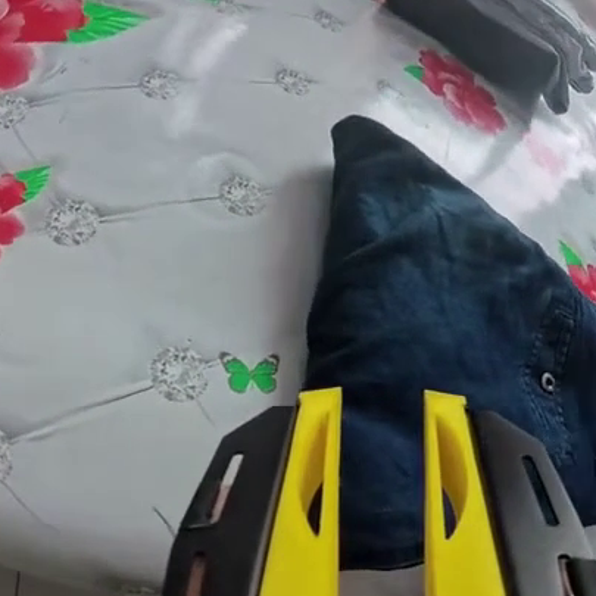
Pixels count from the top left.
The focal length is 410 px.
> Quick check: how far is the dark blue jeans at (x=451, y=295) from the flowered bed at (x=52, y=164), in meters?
Around 0.261 m, point to point.
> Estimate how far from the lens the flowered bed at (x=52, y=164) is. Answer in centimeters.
That's 23.0 cm.
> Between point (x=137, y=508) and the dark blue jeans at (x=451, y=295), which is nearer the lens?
The closer one is point (x=137, y=508).
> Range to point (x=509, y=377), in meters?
Around 0.264 m.
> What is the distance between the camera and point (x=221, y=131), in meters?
That's 0.284 m.
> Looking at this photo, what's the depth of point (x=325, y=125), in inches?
The camera is 12.8 in from point (x=325, y=125).
